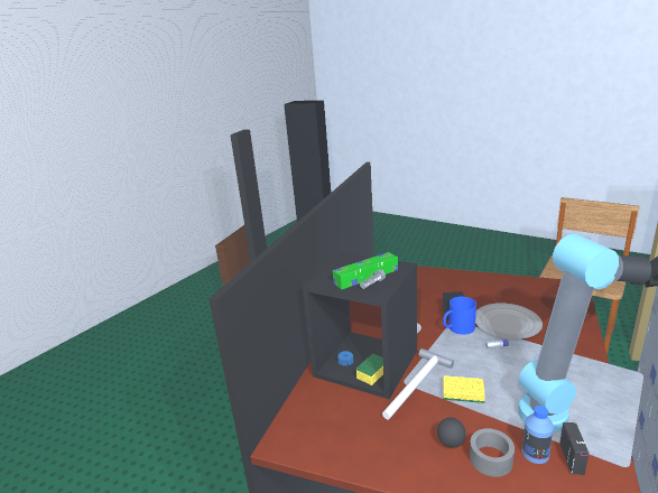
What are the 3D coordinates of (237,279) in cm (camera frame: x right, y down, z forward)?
(-21.3, 7.7, 109.1)

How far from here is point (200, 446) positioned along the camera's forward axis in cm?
241.3

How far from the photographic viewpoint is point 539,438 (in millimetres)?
1084

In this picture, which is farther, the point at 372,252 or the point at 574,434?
the point at 372,252

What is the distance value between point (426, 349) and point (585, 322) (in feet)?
1.90

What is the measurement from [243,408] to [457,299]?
85.3 centimetres

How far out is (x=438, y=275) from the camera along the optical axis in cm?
201.3

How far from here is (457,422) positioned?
1163 mm

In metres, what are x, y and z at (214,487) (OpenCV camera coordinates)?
(-0.527, 1.116, 2.179)

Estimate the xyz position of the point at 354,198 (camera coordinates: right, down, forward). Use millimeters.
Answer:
(102, -186, 1839)

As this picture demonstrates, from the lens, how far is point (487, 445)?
1.17m

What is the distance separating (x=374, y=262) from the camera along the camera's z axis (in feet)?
4.41

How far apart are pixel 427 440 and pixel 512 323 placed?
0.63m

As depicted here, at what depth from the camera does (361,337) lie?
1.61 metres

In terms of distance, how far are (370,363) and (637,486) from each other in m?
0.71

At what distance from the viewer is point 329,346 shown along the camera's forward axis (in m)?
1.51

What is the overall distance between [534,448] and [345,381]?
540 mm

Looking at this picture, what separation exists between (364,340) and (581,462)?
72.4 centimetres

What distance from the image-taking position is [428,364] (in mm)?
1438
